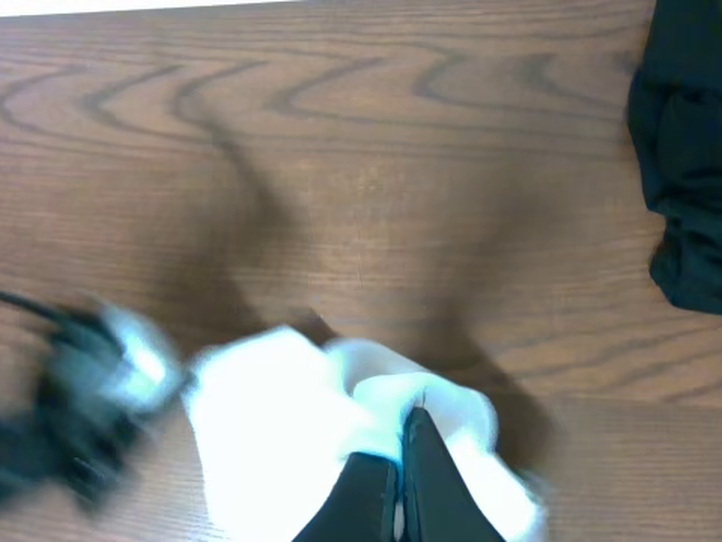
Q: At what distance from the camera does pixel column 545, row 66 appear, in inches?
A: around 16.1 in
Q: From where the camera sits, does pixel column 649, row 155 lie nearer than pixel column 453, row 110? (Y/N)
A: Y
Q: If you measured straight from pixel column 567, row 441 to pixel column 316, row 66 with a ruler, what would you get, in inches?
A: around 15.4 in
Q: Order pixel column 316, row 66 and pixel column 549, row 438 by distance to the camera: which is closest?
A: pixel column 549, row 438
